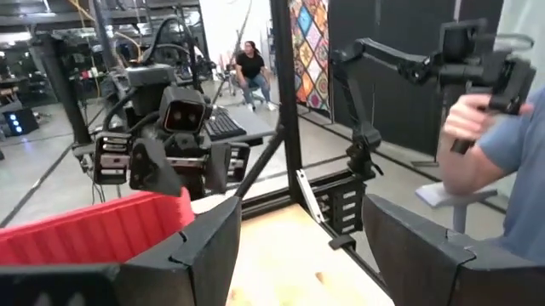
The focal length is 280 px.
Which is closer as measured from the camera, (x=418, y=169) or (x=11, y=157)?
(x=418, y=169)

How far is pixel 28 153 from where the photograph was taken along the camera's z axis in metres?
4.104

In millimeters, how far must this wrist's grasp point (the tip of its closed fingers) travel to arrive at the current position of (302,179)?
663

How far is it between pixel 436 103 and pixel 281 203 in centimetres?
243.1

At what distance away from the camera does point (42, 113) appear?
5482 mm

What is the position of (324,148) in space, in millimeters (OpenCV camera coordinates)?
(607, -92, 3342)

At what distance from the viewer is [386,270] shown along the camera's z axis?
3.42 inches

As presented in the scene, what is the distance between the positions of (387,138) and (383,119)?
238 millimetres

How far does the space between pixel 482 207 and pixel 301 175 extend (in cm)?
196.5

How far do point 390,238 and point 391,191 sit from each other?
2.469m

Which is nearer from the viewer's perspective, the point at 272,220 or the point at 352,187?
the point at 272,220

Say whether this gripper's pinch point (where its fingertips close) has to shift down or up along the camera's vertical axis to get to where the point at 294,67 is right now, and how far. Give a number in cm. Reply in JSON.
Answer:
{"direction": "up", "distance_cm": 23.8}

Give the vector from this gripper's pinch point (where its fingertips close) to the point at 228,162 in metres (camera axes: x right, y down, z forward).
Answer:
(-0.071, -0.010, 0.258)

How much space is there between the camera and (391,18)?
2.794 meters

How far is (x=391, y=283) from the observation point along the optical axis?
0.276 feet

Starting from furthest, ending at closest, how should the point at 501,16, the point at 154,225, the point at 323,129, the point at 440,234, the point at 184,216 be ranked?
the point at 323,129 > the point at 501,16 > the point at 154,225 > the point at 184,216 > the point at 440,234

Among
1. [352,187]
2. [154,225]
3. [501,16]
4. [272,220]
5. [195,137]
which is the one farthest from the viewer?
[501,16]

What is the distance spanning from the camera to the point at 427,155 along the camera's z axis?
2830mm

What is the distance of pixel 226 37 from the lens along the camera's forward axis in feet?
16.971

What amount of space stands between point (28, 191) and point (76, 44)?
112.08 inches

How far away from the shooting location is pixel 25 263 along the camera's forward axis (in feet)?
1.622

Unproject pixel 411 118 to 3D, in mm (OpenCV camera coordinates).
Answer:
(1435, -392, 2873)

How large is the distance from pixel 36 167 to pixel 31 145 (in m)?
1.238

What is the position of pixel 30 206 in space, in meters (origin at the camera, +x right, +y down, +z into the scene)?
(-2.420, 0.498, 2.700)

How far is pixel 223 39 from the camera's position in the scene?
5164 mm

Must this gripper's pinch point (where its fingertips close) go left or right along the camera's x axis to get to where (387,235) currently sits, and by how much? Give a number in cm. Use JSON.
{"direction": "right", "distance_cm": 2.5}

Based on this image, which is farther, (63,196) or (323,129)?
(323,129)
